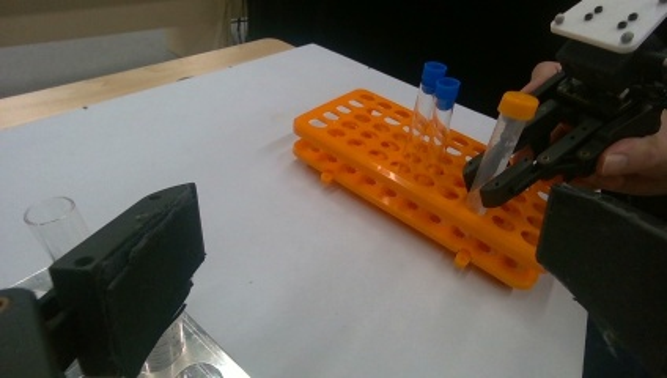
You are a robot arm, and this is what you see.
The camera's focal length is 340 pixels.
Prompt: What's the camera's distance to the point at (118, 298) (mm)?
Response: 58 mm.

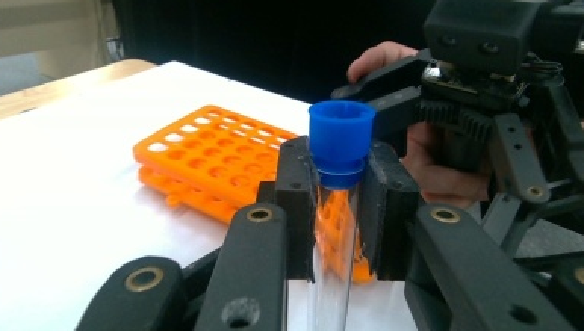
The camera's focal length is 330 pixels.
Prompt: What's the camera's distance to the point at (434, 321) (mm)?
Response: 68 mm.

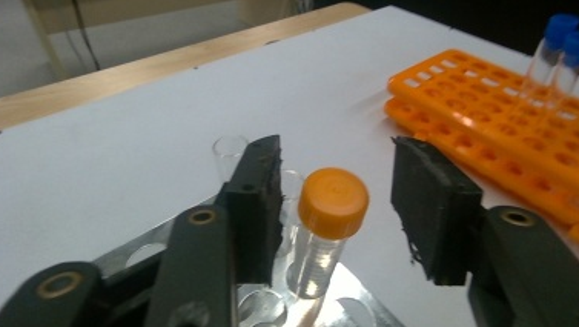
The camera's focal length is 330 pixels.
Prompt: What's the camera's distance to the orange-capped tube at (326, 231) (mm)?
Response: 99 mm.

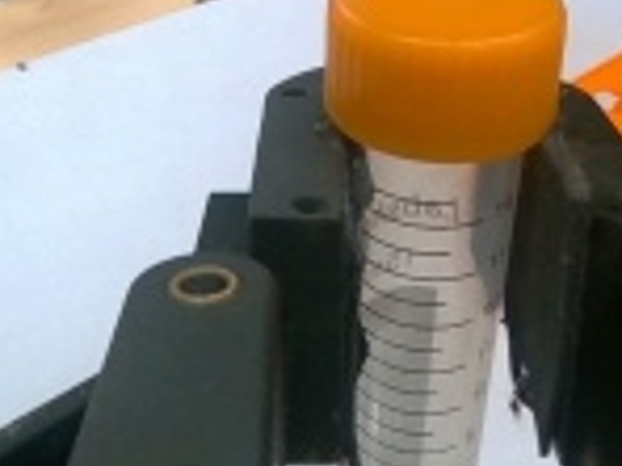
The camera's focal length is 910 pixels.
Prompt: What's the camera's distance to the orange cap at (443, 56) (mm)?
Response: 82 mm.

